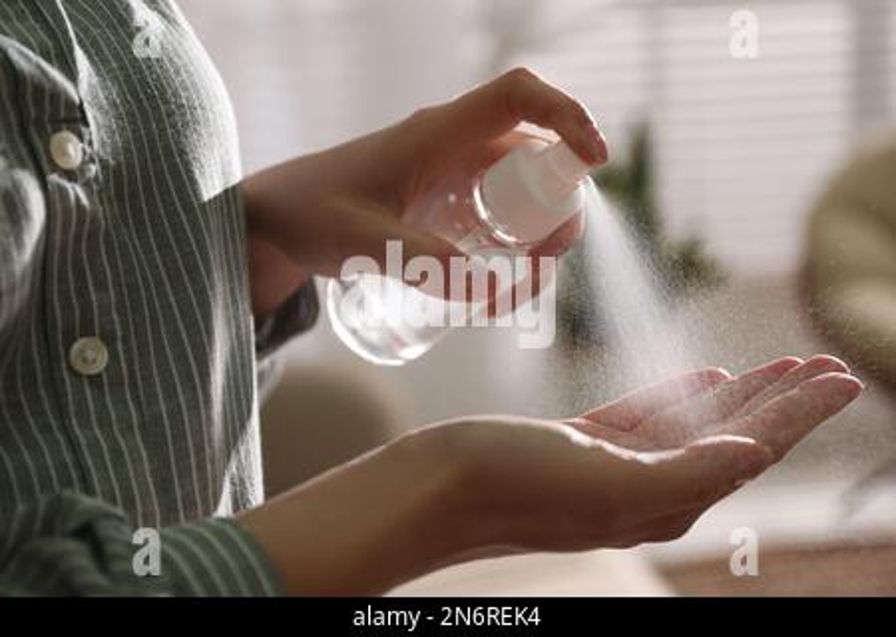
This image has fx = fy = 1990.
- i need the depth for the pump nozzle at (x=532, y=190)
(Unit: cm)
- It's roughly 82.5 centimeters from the lens.
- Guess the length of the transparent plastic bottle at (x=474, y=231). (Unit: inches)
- 5.1 inches or so.
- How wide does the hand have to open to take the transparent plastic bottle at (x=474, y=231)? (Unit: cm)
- Around 5.0 centimeters, I'd say.
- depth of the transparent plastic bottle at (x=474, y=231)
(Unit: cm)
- Estimated at 86.7 centimeters.
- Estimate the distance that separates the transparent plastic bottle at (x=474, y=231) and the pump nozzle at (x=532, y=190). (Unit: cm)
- Straight line: 5.0 centimeters.
